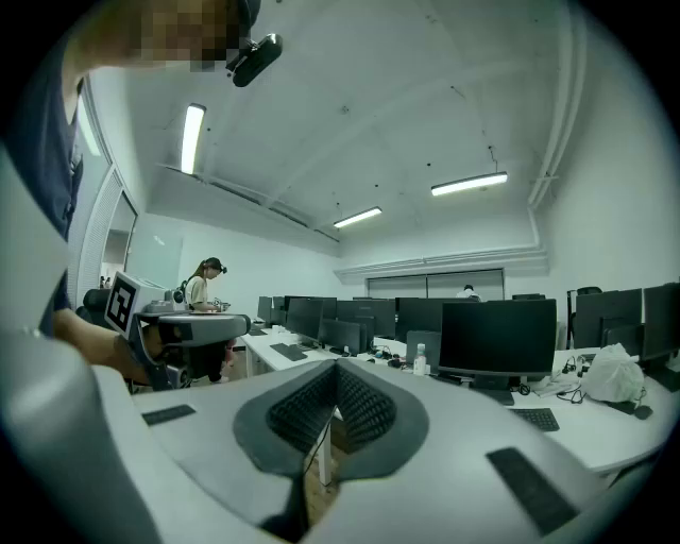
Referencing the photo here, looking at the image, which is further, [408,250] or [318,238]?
[318,238]

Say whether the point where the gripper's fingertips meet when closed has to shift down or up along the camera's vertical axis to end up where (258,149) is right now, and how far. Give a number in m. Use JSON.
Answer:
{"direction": "up", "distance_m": 2.195}

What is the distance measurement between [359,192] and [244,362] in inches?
157.47

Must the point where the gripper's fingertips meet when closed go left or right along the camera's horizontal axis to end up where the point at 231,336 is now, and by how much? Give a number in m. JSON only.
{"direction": "left", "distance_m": 0.122}

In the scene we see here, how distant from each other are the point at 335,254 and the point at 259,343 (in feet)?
13.625

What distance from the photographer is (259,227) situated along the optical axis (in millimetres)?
3430

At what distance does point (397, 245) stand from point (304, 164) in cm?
293.9

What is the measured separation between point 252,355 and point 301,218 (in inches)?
150.30

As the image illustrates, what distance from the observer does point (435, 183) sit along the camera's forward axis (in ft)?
8.677

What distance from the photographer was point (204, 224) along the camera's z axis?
2.494m

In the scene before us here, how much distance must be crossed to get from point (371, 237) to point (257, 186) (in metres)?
3.285

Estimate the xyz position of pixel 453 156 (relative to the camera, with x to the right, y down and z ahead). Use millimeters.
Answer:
(1884, -1989, 1962)

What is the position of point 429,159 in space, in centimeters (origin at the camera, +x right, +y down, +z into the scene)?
(153.0, -198.2, 216.2)

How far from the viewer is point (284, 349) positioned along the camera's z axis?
49.52 inches

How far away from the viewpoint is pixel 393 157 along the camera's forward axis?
7.444ft

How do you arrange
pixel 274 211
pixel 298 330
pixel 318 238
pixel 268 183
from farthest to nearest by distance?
pixel 318 238 → pixel 274 211 → pixel 268 183 → pixel 298 330

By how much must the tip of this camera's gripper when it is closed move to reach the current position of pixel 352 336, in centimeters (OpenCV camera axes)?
(10.4, 43.1, 112.3)

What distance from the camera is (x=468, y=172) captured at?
2174 millimetres

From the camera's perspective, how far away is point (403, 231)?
396.9cm

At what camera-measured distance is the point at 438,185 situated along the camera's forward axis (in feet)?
6.810

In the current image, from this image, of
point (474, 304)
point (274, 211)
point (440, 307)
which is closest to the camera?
point (474, 304)

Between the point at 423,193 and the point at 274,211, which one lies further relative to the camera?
the point at 274,211

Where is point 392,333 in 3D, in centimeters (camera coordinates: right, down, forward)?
(46.3, 50.5, 132.7)

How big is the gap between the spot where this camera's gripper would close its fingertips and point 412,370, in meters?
1.024

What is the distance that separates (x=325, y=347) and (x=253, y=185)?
356.6 centimetres

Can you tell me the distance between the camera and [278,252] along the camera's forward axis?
12.212 ft

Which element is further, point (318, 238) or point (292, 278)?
point (318, 238)
